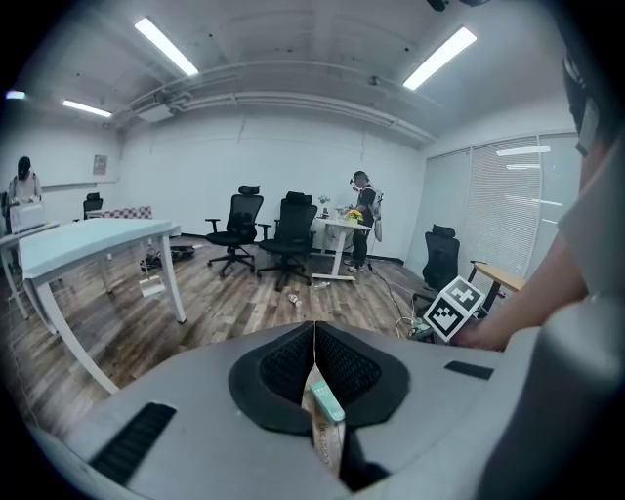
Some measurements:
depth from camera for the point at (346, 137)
97.8 in.

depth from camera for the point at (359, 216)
64.3 in.

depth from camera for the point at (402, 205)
112.7 in.

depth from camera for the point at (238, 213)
76.7 in.

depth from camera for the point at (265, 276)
69.7 in.

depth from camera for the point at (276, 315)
45.9 in.

